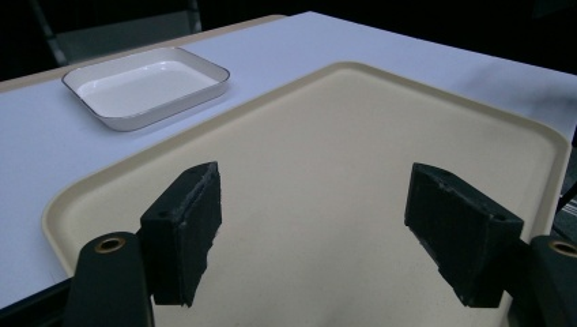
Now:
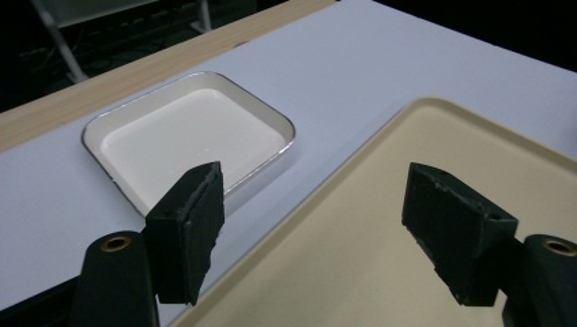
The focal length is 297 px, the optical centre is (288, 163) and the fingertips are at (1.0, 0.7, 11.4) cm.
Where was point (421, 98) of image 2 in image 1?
[341, 62]
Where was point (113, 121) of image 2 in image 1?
[89, 75]
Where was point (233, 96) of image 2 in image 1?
[190, 63]
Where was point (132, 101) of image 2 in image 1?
[105, 62]
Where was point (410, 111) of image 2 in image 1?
[330, 70]
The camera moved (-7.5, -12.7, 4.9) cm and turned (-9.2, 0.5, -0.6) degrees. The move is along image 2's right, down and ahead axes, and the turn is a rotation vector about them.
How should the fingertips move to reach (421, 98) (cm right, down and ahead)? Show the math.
Match in image 1: (341, 62)
Lens distortion: small
Corrected for the turn = (341, 62) rotated by (9.2, -0.5, 0.6) degrees = (343, 6)
Disparity in y = 6 - 98 = -92 px
Pixels from centre = 6 - 163 = -157 px
Depth = (focal length * move down - pixels from centre * move ahead) / disparity = (297 * (-12.7) - (-157) * 4.9) / (-92) = (-3771.9 - (-769.3)) / (-92) = -3002.6 / (-92) = 32.6 cm
Right of the camera = (x - centre x) * depth / focal length = (421 - 288) * 32.6 / 297 = 14.6 cm
Down from the camera = (y - centre y) * depth / focal length = (98 - 163) * 32.6 / 297 = -7.1 cm
Offset = (right, down, depth) - fingertips = (14.6, -7.1, 32.6) - (1.0, 0.7, 11.4) = (13.6, -7.8, 21.2) cm
Is that point where the fingertips would close? no
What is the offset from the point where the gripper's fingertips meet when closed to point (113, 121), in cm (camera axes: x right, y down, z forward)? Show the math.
Match in image 1: (89, 75)
Lens distortion: small
Corrected for the turn = (89, 75) rotated by (9.2, -0.5, 0.6) degrees = (73, 17)
Disparity in y = 17 - 121 = -104 px
Pixels from centre = 17 - 163 = -146 px
Depth = (focal length * move down - pixels from centre * move ahead) / disparity = (297 * (-12.7) - (-146) * 4.9) / (-104) = (-3771.9 - (-715.4)) / (-104) = -3056.5 / (-104) = 29.4 cm
Right of the camera: about -17.5 cm
Down from the camera: about -4.2 cm
Offset = (right, down, depth) - fingertips = (-17.5, -4.2, 29.4) - (1.0, 0.7, 11.4) = (-18.5, -4.9, 18.0) cm
Is that point where the fingertips would close? no
